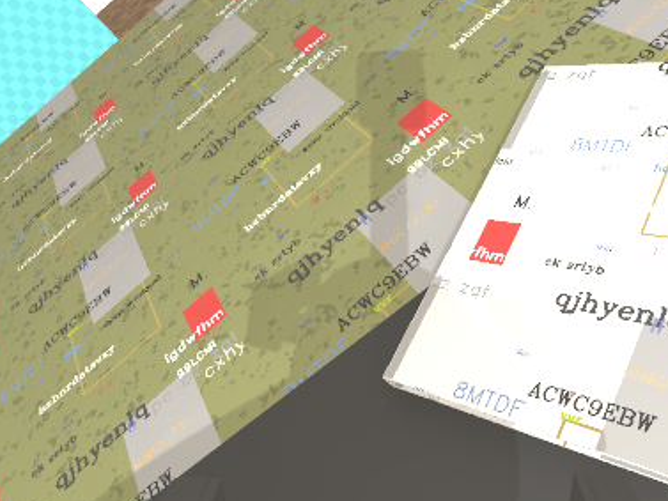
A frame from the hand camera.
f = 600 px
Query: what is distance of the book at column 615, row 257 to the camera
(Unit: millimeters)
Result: Approximately 215 mm.
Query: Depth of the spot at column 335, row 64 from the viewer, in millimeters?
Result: Approximately 431 mm.
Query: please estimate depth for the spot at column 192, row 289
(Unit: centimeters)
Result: Approximately 37 cm.
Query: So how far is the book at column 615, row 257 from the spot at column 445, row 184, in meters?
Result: Approximately 0.11 m.
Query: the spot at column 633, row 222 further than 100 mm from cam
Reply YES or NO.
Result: YES.
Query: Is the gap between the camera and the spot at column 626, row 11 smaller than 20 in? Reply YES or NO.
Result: YES.
